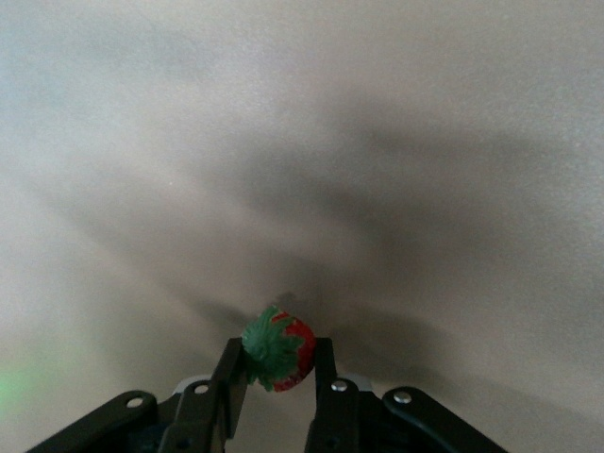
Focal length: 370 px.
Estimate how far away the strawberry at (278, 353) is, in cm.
15.9
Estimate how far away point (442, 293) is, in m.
0.140
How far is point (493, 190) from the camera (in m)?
0.129
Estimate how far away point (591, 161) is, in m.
0.115
